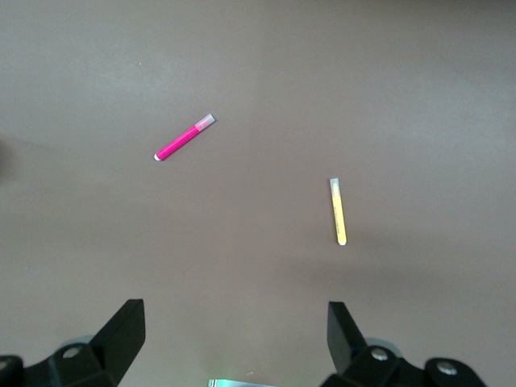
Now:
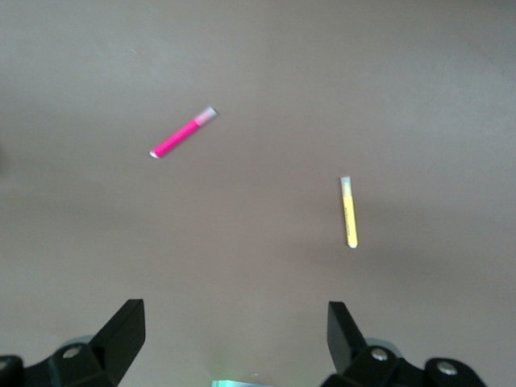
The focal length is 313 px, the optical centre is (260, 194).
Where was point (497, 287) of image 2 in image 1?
[478, 282]
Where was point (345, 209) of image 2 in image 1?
[334, 208]
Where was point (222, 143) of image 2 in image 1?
[220, 148]
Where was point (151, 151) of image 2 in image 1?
[153, 155]
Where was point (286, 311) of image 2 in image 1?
[281, 308]
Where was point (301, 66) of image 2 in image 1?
[292, 78]
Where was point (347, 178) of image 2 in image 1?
[336, 179]
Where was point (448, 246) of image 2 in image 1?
[431, 243]
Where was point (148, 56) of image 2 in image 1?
[153, 68]
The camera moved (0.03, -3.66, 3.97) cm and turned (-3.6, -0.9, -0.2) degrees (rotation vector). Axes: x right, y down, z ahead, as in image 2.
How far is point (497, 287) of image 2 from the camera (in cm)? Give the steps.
In image 1: (478, 282)
Lens distortion: small
Corrected for the turn = (478, 282) rotated by (3.6, 0.9, 0.2) degrees = (482, 263)
Shift in y = 263 - 287 = -24 px
Pixels from centre = 263 - 194 = 69 px
Depth = (focal length * move down - pixels from centre * move ahead) / shift = (313 * (-3.66) - 69 * 3.97) / (-24) = (-1145.58 - 273.93) / (-24) = -1419.51 / (-24) = 59.1 cm
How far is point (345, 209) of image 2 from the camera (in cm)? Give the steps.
In image 1: (334, 208)
Lens distortion: small
Corrected for the turn = (334, 208) rotated by (3.6, 0.9, 0.2) degrees = (339, 189)
Shift in y = 189 - 209 = -20 px
Pixels from centre = 189 - 194 = -5 px
Depth = (focal length * move down - pixels from centre * move ahead) / shift = (313 * (-3.66) - (-5) * 3.97) / (-20) = (-1145.58 - (-19.85)) / (-20) = -1125.73 / (-20) = 56.3 cm
